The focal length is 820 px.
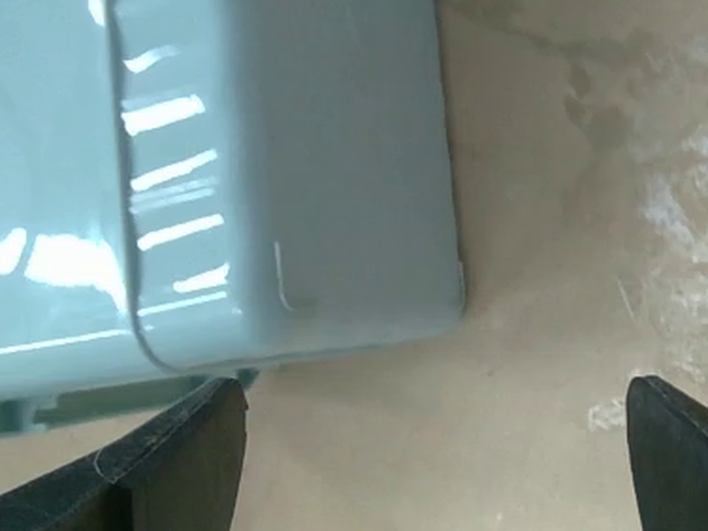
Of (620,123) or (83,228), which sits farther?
(620,123)

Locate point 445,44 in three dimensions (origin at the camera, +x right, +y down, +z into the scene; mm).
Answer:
(45, -106, 396)

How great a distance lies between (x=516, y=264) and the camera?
1.209ft

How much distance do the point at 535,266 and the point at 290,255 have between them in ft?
0.458

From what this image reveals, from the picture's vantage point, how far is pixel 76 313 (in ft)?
0.897

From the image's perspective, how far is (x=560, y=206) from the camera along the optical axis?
0.356 metres

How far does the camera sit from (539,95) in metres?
0.363

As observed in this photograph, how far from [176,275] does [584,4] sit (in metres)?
0.213

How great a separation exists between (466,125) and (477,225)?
1.88 inches

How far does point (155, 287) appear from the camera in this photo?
264 mm

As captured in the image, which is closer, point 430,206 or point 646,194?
point 646,194

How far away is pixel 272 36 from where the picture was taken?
273 millimetres

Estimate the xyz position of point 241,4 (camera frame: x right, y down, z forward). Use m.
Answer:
(-0.034, -0.080, 0.263)

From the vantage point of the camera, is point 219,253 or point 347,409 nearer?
point 219,253

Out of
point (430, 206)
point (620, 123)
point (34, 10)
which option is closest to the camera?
point (34, 10)

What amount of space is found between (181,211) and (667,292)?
19.4cm

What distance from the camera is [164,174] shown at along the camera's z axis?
0.264 meters

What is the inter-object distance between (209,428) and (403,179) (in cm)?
23.0

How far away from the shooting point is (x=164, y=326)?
262 millimetres

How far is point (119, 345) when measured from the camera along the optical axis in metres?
0.269

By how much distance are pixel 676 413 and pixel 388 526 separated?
0.321 metres

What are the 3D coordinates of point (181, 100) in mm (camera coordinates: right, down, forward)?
(-52, -51, 263)

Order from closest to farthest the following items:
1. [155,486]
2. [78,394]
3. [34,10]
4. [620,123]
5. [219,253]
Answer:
[155,486] < [219,253] < [34,10] < [78,394] < [620,123]
